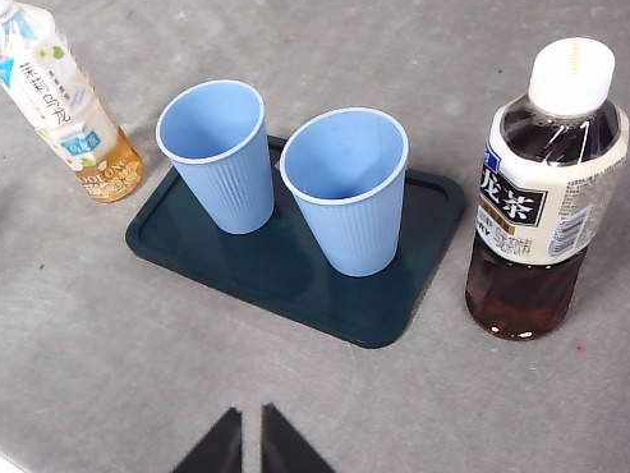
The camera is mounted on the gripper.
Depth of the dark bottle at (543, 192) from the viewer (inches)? 10.6 in
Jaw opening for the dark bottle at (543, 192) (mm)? 65 mm
